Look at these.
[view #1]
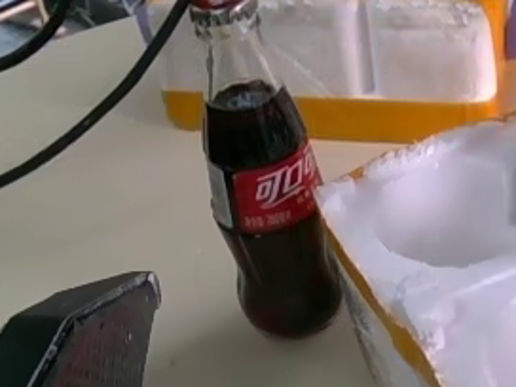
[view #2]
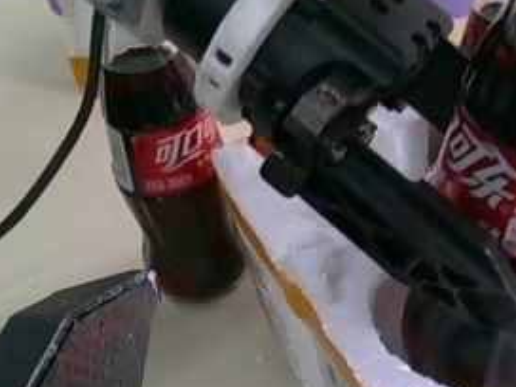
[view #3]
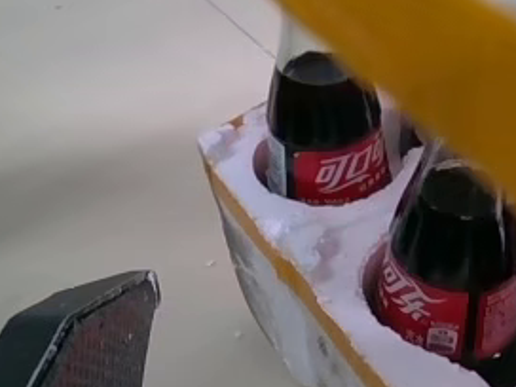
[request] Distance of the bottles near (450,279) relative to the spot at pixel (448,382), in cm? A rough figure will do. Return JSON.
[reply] {"answer_cm": 3}
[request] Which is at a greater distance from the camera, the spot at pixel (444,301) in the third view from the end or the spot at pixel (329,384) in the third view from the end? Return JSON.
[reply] {"answer": "spot at pixel (329,384) in the third view from the end"}
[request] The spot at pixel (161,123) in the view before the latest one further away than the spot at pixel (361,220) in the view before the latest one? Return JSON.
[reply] {"answer": true}
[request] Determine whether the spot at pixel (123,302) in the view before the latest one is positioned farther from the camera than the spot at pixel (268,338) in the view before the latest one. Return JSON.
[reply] {"answer": false}
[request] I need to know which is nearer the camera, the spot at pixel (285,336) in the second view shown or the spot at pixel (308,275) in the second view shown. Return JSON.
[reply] {"answer": "spot at pixel (308,275) in the second view shown"}
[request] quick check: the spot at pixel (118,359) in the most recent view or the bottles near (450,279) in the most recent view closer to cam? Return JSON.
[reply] {"answer": "spot at pixel (118,359) in the most recent view"}
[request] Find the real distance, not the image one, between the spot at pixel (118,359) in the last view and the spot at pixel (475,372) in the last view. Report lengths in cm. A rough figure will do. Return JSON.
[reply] {"answer_cm": 17}
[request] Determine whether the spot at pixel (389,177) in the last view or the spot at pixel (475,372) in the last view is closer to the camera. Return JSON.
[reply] {"answer": "spot at pixel (475,372) in the last view"}
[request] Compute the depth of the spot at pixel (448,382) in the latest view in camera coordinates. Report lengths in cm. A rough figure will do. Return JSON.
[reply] {"answer_cm": 22}
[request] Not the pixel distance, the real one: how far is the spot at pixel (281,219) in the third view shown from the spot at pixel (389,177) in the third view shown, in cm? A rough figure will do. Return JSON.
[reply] {"answer_cm": 6}
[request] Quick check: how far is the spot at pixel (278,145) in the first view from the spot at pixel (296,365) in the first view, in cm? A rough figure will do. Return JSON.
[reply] {"answer_cm": 11}
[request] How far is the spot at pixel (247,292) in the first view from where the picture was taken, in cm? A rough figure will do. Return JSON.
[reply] {"answer_cm": 36}
